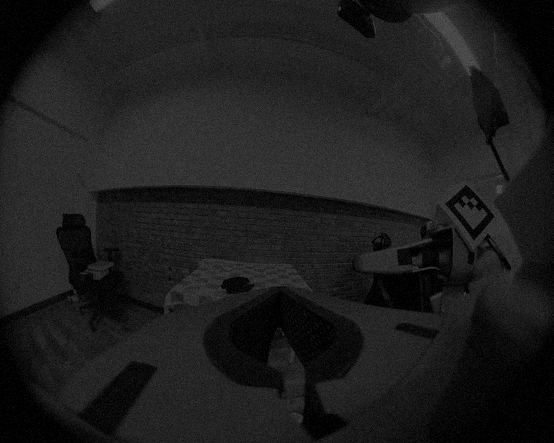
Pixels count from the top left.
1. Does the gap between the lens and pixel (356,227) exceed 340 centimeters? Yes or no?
no
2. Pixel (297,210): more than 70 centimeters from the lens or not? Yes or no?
yes
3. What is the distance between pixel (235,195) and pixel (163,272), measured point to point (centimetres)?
112.2
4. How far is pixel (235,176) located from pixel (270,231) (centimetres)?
57.8
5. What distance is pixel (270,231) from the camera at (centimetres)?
122.1
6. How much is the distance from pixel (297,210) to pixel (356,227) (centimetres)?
72.6
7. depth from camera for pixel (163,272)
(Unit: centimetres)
106.0
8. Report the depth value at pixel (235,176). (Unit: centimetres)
104.1
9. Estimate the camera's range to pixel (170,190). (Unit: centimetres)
107.5
